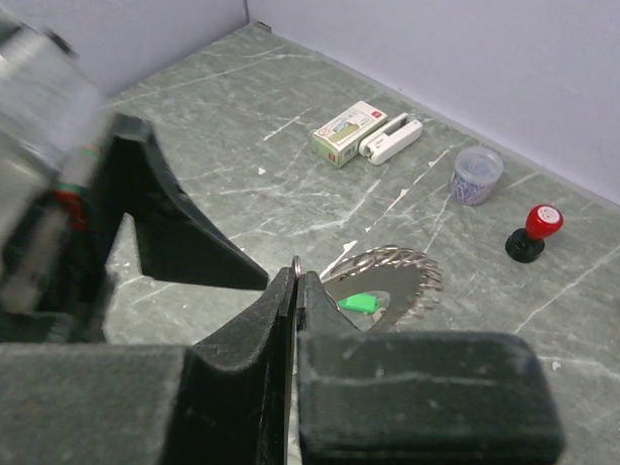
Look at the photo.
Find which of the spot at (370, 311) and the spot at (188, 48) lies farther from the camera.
The spot at (188, 48), by depth.

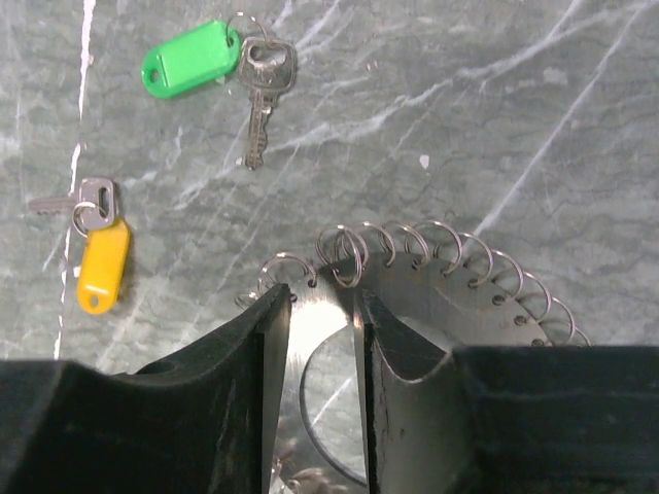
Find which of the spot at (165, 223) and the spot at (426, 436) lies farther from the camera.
The spot at (165, 223), by depth.

